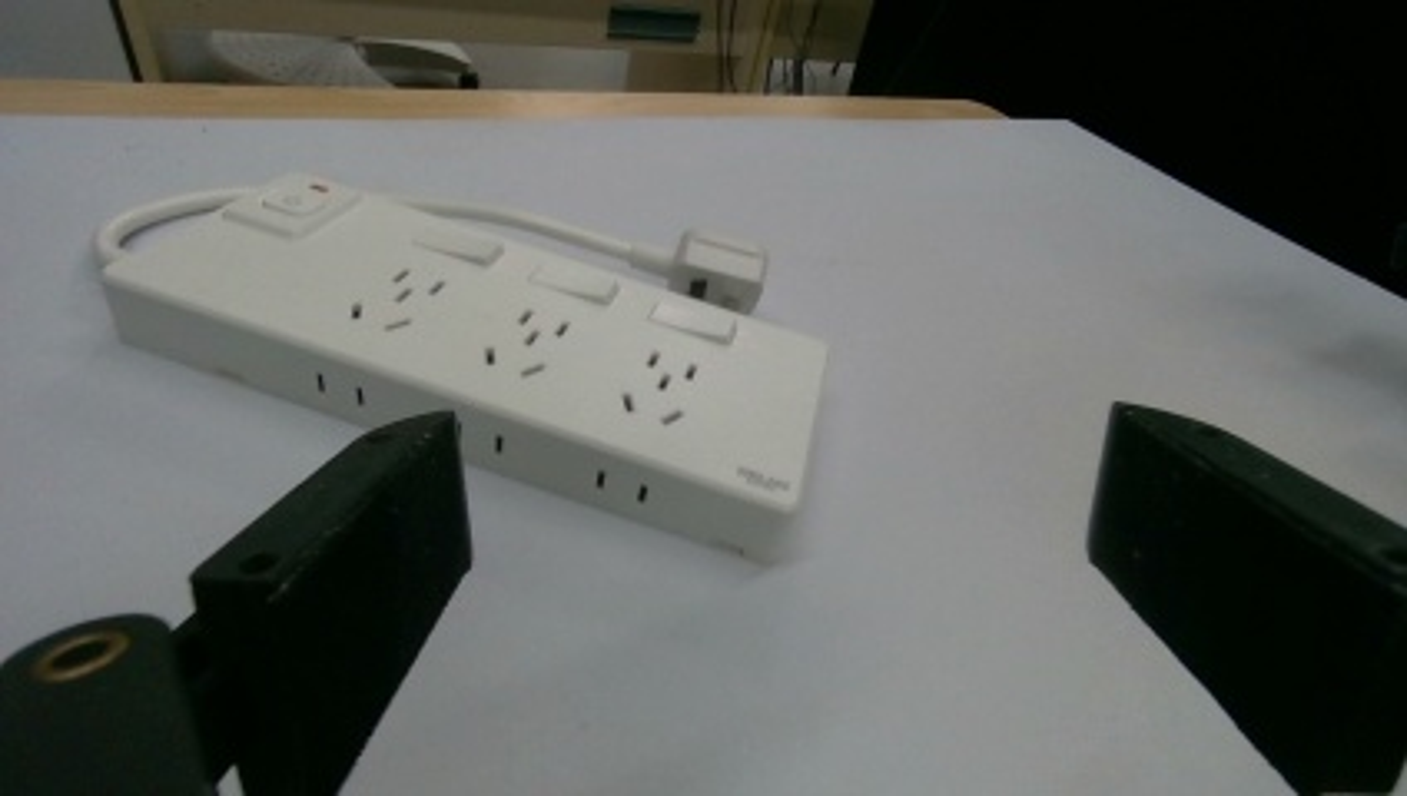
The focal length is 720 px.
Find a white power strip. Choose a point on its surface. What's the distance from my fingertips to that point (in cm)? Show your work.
Where the fingertips would meet: pixel (765, 446), depth ≈ 11.4 cm
White power strip: pixel (632, 396), depth ≈ 21.6 cm
Forward = object depth - fingertip depth = 21.6 - 11.4 = 10.2 cm
Right of the fingertips ≈ -3.1 cm
Down from the fingertips ≈ -0.8 cm
Total distance = √(forward² + right² + down²) = √(10.2² + (-3.1)² + (-0.8)²) = 10.7 cm
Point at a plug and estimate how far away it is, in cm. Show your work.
Pixel: (721, 263)
Opposite edges: (678, 255), (763, 284)
Span in the image = √((763 - 678)² + (284 - 255)²) = 90 px
True span ≈ 3.4 cm
Depth = focal length · true span / span in the image = 720 · 3.4 / 90 = 27.2 cm
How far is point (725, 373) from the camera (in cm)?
23.6
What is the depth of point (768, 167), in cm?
43.2
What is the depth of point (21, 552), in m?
0.168
